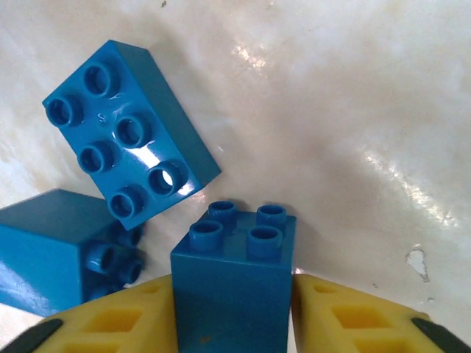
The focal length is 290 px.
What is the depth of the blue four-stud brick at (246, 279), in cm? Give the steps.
Actual span ≈ 3.2 cm
Opposite edges: (172, 274), (291, 282)
Span in pixels = √((291 − 172)² + (282 − 274)²) = 119 px
Depth = focal length × actual span ÷ span in pixels = 290 × 3.2 ÷ 119 = 7.8 cm
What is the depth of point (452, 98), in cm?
7.8
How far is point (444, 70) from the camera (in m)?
0.076
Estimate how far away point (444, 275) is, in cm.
9.1
